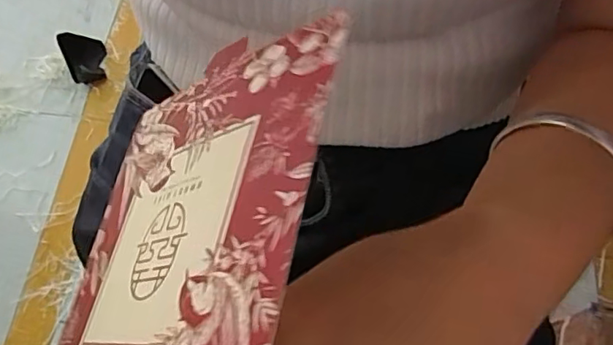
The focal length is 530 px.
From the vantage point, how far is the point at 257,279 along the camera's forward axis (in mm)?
99

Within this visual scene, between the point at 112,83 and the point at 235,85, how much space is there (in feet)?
3.341

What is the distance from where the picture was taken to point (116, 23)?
115.1cm

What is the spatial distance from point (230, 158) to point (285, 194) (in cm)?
2.8

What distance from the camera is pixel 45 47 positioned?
3.645 feet

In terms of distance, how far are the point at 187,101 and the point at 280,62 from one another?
44mm

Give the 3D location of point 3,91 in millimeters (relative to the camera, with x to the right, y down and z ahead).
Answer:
(-616, -166, 1079)

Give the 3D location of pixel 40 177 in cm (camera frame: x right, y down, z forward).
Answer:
(-50.4, 1.0, 101.2)

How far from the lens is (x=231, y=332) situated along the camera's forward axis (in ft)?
0.318

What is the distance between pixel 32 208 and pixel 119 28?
41.8 cm

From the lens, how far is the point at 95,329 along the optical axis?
0.466 feet

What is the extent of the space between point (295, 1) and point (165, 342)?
0.177 meters

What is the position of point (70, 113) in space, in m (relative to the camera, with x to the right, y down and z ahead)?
(-0.474, -0.118, 1.068)

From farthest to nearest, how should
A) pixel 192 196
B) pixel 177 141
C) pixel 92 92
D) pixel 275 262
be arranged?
pixel 92 92, pixel 177 141, pixel 192 196, pixel 275 262

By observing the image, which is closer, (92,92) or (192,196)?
(192,196)

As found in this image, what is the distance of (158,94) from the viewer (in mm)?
371

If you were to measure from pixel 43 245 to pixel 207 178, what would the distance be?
3.102 ft

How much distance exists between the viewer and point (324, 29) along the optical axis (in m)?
0.126

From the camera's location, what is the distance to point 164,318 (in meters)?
0.116

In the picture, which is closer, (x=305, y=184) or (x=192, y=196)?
(x=305, y=184)

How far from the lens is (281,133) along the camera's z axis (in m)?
0.117

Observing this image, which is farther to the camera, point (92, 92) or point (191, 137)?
point (92, 92)

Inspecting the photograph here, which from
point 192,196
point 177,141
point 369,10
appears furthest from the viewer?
point 369,10
